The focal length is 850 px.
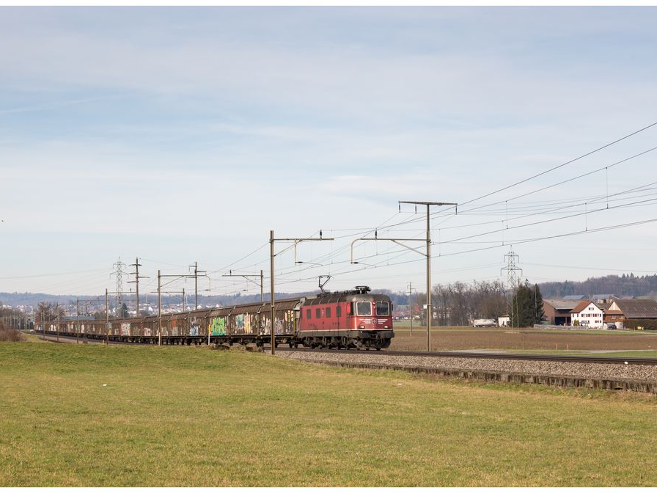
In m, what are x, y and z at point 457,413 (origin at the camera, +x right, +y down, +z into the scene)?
(3.79, 4.89, 25.01)

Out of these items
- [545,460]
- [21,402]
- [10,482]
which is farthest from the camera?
[21,402]

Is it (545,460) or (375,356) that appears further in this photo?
(375,356)

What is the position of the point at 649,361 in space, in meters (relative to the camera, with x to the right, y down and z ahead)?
(12.58, 4.51, 33.61)

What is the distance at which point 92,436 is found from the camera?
19.2 m

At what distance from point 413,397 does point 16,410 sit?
13342mm

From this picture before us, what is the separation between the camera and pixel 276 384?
36.3m

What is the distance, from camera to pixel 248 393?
102 feet

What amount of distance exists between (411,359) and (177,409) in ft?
75.3

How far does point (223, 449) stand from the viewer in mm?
17733

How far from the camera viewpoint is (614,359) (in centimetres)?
3773

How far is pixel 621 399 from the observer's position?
29048mm

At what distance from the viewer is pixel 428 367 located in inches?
1633

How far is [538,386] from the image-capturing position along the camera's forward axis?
33.9 metres

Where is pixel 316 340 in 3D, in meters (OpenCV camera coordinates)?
(-0.94, 7.34, 66.24)

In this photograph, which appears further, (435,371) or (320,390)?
(435,371)

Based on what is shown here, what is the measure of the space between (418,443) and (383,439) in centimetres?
92

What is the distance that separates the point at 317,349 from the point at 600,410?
108 feet

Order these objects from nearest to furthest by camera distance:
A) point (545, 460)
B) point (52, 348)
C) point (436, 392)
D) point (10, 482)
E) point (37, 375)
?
point (10, 482) → point (545, 460) → point (436, 392) → point (37, 375) → point (52, 348)

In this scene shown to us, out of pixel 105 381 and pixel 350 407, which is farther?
pixel 105 381

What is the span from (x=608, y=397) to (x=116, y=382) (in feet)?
65.0

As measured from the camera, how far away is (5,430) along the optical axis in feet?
65.4

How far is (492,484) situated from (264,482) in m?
3.81
